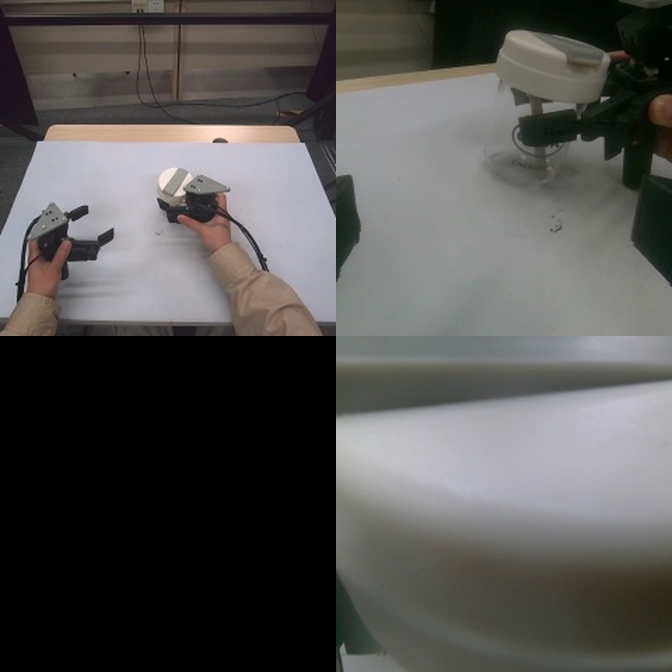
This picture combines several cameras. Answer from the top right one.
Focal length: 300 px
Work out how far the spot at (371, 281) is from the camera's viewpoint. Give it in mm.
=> 163 millimeters.
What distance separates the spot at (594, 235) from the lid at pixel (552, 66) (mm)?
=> 129 millimeters.
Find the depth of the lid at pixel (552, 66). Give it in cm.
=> 20.8 centimeters.
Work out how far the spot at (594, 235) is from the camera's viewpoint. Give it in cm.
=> 24.1 centimeters.
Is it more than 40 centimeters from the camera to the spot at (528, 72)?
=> No.
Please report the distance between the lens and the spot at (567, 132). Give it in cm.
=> 22.3 centimeters.
